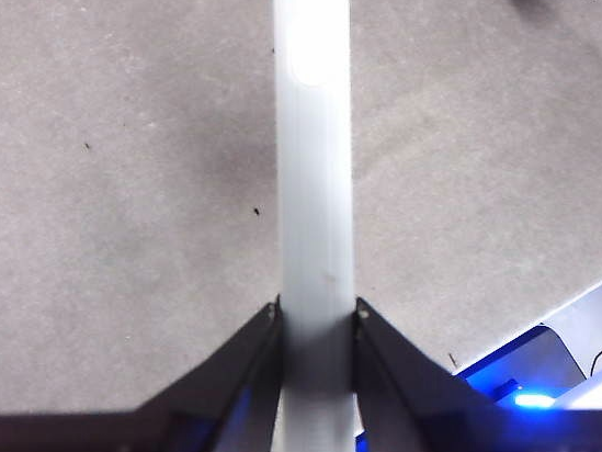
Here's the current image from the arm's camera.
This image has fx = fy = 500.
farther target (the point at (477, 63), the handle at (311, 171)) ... The point at (477, 63)
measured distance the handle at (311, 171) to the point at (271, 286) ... 221 mm
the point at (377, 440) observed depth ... 102 mm
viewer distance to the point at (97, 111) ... 354 mm
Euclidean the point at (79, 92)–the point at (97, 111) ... 20 mm
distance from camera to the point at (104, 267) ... 329 mm
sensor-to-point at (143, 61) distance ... 363 mm
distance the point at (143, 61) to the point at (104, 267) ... 150 mm
